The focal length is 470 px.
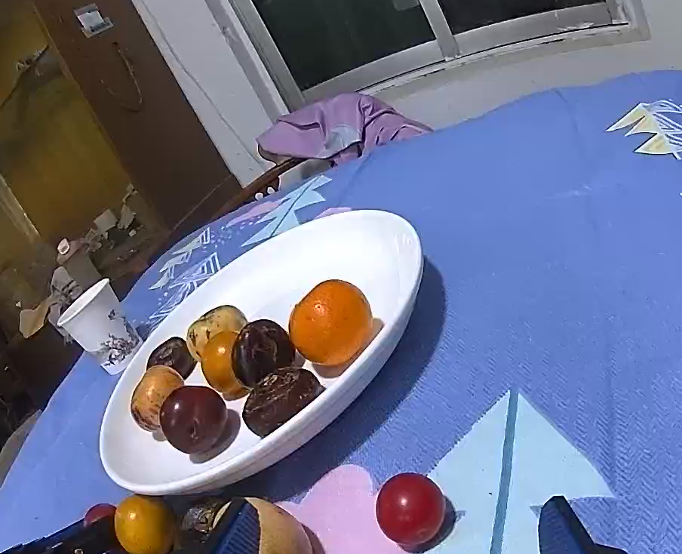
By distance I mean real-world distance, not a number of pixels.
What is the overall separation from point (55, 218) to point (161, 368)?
1.517 meters

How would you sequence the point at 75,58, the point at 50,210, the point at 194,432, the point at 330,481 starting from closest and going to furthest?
the point at 330,481, the point at 194,432, the point at 75,58, the point at 50,210

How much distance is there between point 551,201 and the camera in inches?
12.54

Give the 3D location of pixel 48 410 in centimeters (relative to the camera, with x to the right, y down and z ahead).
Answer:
(-36.5, 13.8, 47.4)

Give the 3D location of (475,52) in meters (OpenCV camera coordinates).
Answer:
(0.378, -0.713, 1.277)

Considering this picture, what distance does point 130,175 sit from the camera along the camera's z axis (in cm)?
118.3

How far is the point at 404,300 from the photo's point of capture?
0.226m

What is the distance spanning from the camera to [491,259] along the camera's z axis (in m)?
0.290

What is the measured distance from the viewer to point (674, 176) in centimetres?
27.6

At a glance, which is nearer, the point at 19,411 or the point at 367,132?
the point at 367,132

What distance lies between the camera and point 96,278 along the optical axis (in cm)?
133.8

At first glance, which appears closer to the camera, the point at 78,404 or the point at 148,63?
the point at 78,404

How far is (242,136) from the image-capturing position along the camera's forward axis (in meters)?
1.518

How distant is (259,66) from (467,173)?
1.260 meters

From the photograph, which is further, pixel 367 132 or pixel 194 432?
pixel 367 132

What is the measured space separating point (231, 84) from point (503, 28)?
852 mm

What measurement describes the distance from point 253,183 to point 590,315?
3.744ft

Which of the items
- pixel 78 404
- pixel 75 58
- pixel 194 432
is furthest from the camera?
pixel 75 58

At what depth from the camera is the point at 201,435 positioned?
0.238m

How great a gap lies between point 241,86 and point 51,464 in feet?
4.327

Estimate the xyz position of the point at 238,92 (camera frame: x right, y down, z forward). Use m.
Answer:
(-0.346, -0.620, 1.432)

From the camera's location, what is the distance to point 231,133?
4.976 feet

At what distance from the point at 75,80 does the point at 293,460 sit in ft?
4.102
